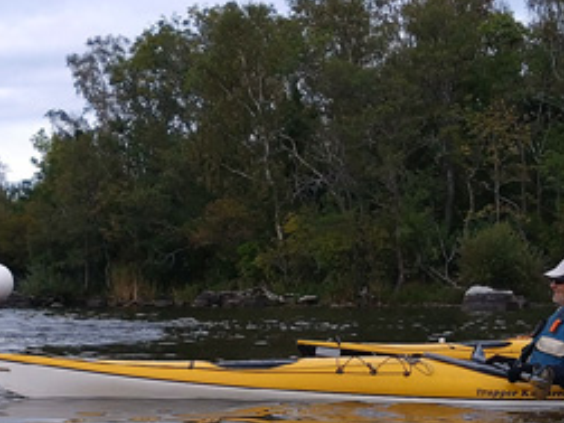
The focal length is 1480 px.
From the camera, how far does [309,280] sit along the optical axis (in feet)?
174

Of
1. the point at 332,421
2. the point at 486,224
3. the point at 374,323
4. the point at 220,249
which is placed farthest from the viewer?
the point at 220,249

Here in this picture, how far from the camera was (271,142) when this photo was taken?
2185 inches

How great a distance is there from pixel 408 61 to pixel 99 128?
58.7 ft

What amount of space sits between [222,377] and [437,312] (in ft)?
91.7

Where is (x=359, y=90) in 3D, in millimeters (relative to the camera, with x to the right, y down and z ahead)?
(2611, -4134, 51238)

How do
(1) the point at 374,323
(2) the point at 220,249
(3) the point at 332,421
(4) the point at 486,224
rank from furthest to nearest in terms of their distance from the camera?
(2) the point at 220,249 → (4) the point at 486,224 → (1) the point at 374,323 → (3) the point at 332,421

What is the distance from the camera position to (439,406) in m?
11.2

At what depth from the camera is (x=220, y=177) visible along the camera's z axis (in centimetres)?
5641

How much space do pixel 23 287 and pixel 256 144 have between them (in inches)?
547

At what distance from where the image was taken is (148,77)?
63.4m

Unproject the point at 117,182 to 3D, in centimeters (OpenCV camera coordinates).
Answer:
(-677, -119, 6097)

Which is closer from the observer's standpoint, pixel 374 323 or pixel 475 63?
pixel 374 323

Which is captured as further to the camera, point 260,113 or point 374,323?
point 260,113

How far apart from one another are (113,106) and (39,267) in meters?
8.28

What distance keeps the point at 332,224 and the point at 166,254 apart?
36.0ft

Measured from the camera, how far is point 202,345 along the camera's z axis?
21416 millimetres

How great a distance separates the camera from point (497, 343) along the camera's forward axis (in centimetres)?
1488

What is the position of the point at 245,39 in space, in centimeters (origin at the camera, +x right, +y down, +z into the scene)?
(-134, -629, 5418)

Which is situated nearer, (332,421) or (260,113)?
(332,421)

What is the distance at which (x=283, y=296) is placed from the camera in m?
51.2

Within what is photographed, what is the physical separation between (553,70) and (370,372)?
42203mm

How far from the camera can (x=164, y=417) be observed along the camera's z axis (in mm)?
10556
